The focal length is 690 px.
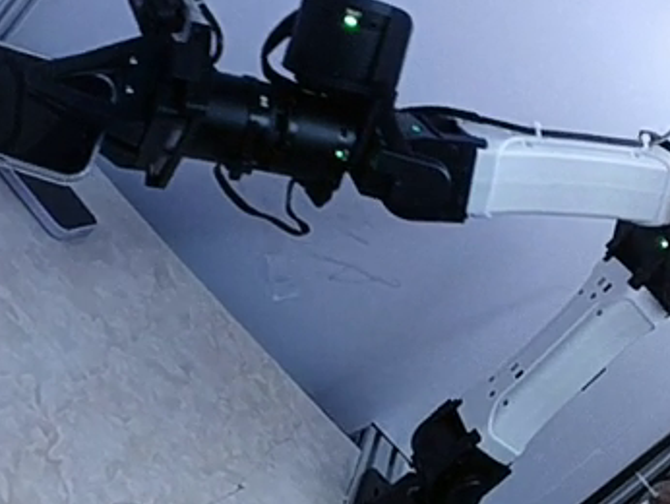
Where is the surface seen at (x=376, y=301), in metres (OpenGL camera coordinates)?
(0.050, -0.059, -0.824)

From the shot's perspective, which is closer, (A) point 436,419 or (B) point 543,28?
(A) point 436,419

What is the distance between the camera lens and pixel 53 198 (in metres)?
0.60

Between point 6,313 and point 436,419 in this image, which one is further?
point 436,419

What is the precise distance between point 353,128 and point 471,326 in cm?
46.1

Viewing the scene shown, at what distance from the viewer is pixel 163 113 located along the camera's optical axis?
0.37 m

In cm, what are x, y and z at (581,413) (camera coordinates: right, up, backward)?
(30.7, -19.9, -79.7)

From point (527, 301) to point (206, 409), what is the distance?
16.14 inches

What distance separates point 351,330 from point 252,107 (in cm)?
48.2

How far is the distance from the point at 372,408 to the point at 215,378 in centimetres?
27.6

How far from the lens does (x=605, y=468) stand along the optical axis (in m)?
0.80

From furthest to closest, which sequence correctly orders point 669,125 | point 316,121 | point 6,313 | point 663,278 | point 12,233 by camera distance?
point 669,125 → point 12,233 → point 663,278 → point 6,313 → point 316,121

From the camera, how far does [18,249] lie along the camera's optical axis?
519 mm

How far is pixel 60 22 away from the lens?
844 millimetres

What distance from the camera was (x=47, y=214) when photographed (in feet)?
1.90

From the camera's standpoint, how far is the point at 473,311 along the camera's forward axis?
2.641 feet

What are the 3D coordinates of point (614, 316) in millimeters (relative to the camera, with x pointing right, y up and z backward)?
(224, -52, -517)

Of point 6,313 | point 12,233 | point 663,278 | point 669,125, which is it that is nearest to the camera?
point 6,313

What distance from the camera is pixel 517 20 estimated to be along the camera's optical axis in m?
0.75

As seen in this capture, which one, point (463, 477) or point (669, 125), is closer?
point (463, 477)

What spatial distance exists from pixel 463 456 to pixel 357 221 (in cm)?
33.6

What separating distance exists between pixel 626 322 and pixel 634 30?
0.39m

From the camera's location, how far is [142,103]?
37.0 centimetres
